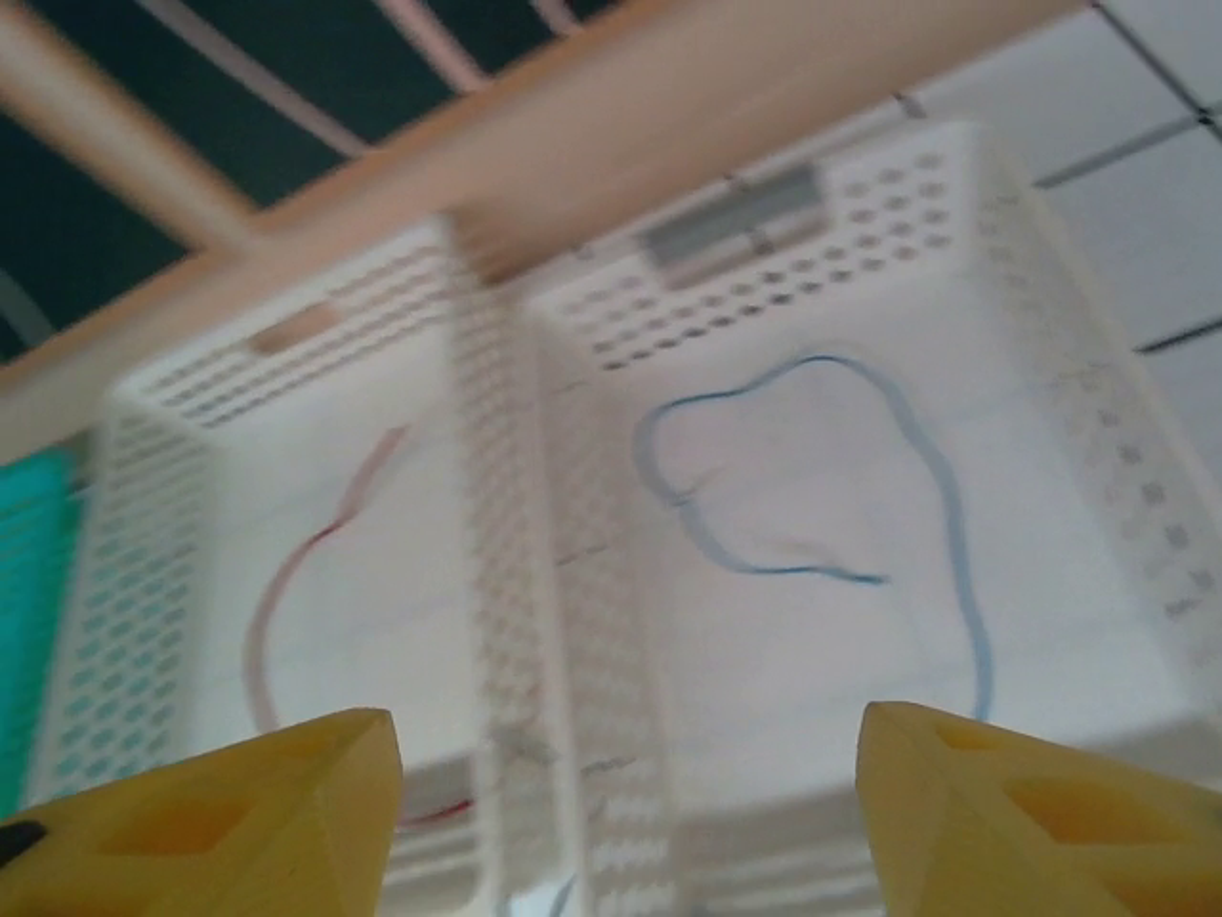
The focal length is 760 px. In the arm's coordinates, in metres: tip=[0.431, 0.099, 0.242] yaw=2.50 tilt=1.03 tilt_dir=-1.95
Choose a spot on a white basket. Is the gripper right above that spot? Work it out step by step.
White basket: at (516, 597)
Where the gripper would land: (879, 835)
Gap right in the picture: about -0.124 m
Gap up in the picture: about 0.092 m
Picture right, in the arm's axes = (cos(yaw), sin(yaw)) = (cos(2.50), sin(2.50)) = (-0.801, 0.598)
Picture up, in the arm's axes = (-sin(yaw), cos(yaw)) = (-0.598, -0.801)
Move = gap right * picture right + gap up * picture up = -0.124 * (-0.801, 0.598) + 0.092 * (-0.598, -0.801) = (0.044, -0.148) m
New position = tip + move = (0.431, 0.099) + (0.044, -0.148) = (0.475, -0.049) m
Length of the move = sqrt(0.044^2 + (-0.148)^2) = 0.154 m
Lined up (within 0.02 m)? 0.154 >= 0.02, so no
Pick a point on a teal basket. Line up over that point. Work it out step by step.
Teal basket: at (48, 501)
Where the gripper would land: (879, 835)
Gap right in the picture: about -0.394 m
Gap up in the picture: about 0.172 m
Picture right, in the arm's axes = (cos(yaw), sin(yaw)) = (cos(2.50), sin(2.50)) = (-0.801, 0.598)
Picture up, in the arm's axes = (-sin(yaw), cos(yaw)) = (-0.598, -0.801)
Move = gap right * picture right + gap up * picture up = -0.394 * (-0.801, 0.598) + 0.172 * (-0.598, -0.801) = (0.213, -0.373) m
New position = tip + move = (0.431, 0.099) + (0.213, -0.373) = (0.644, -0.274) m
Length of the move = sqrt(0.213^2 + (-0.373)^2) = 0.430 m
Lined up before the move (within 0.02 m)? 0.430 >= 0.02, so no
